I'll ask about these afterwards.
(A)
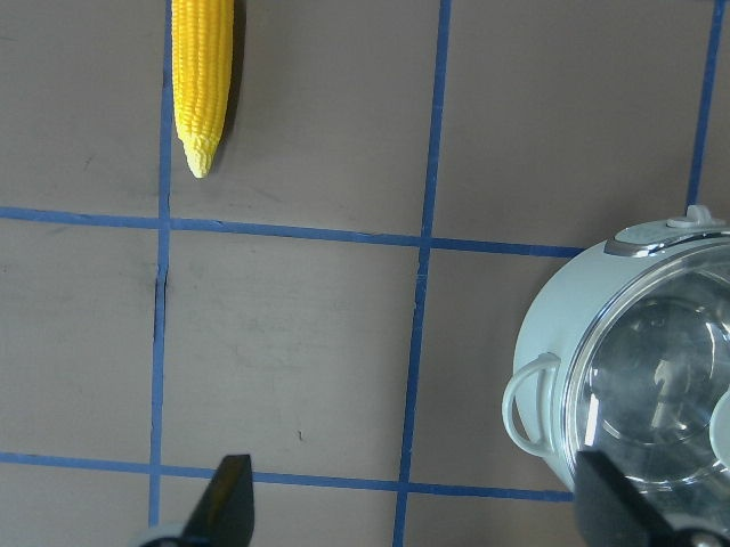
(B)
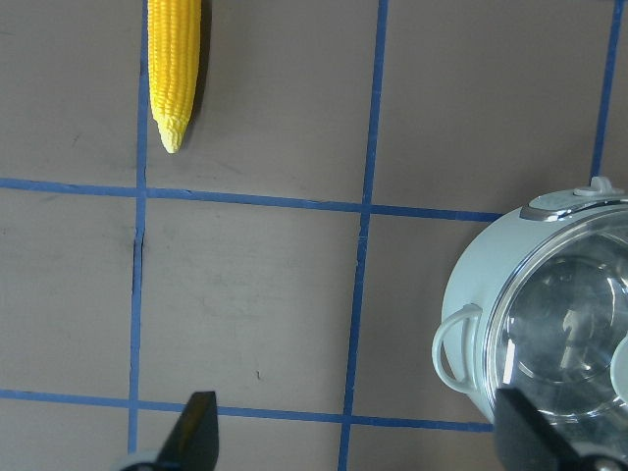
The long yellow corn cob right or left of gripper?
Left.
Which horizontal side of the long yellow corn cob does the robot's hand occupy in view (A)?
Right.
